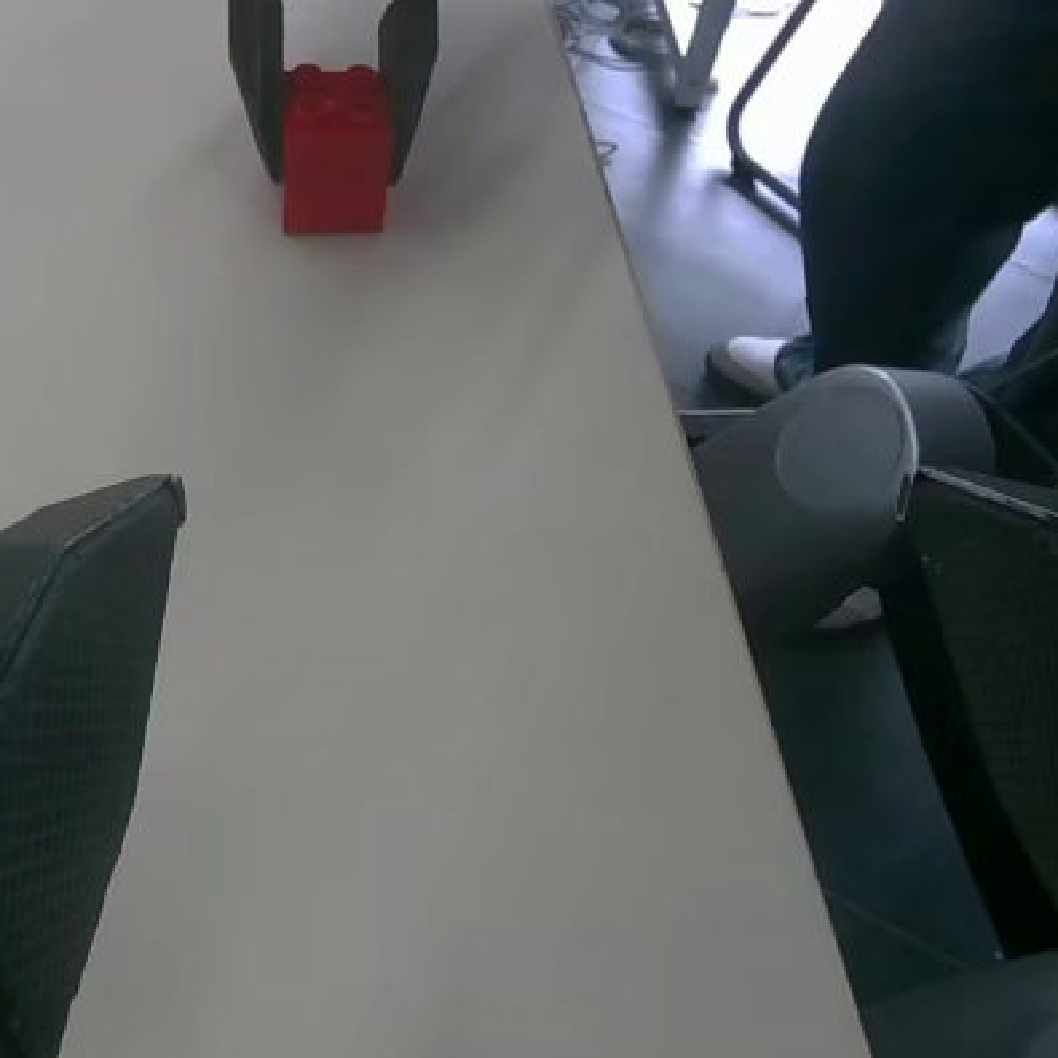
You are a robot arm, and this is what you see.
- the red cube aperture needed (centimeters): 3.0
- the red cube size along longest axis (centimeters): 4.7
